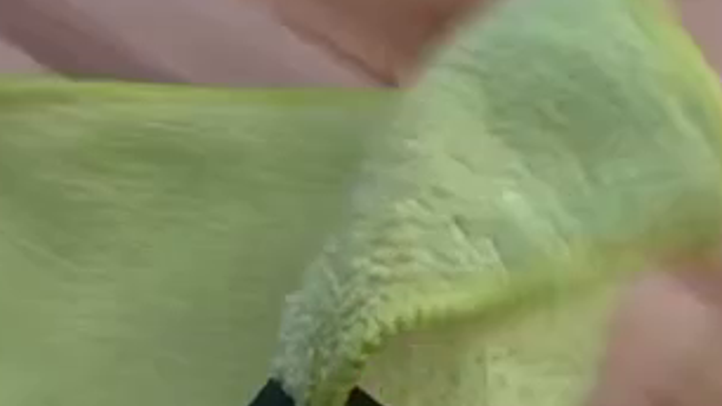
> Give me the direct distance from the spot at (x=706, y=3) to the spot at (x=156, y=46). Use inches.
5.3 in
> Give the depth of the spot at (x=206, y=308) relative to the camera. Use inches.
7.4 in
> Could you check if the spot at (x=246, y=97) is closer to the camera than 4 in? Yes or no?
No
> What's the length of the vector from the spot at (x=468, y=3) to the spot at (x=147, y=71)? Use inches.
3.2 in
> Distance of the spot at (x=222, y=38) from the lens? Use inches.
7.8 in
